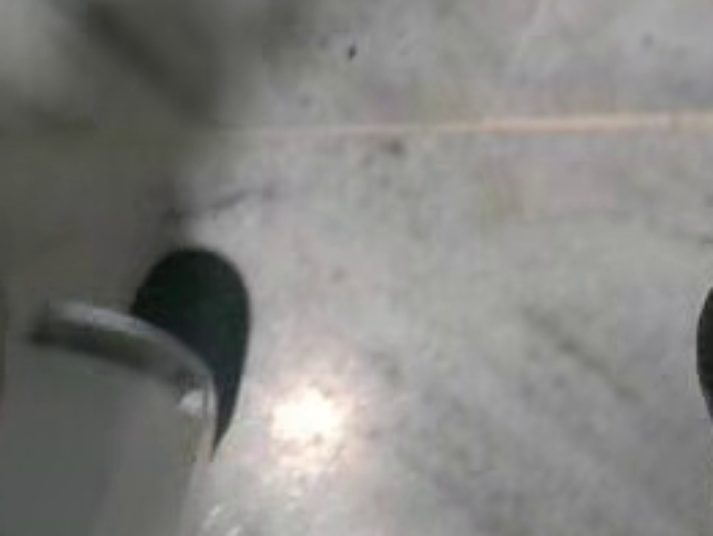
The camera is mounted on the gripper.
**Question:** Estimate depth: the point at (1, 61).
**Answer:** About 61.5cm

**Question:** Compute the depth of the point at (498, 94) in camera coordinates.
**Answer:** About 64.3cm

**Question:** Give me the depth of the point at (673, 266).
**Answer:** About 66.3cm

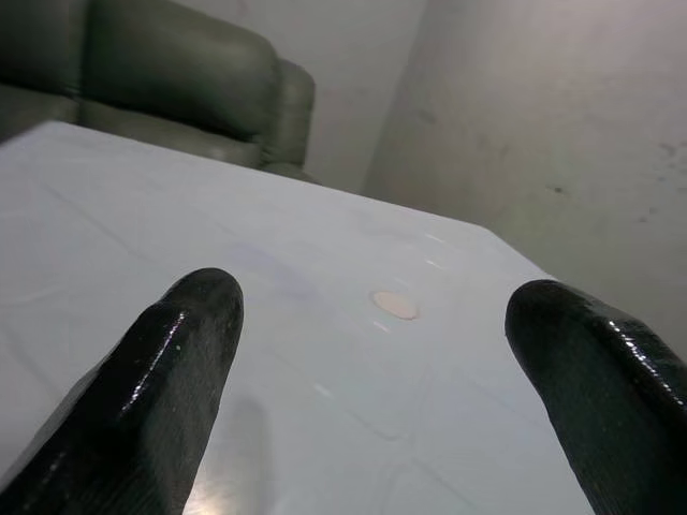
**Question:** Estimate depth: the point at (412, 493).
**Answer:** About 22.1cm

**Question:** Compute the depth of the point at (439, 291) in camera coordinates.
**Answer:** About 50.0cm

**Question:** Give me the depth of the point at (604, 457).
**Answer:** About 7.0cm

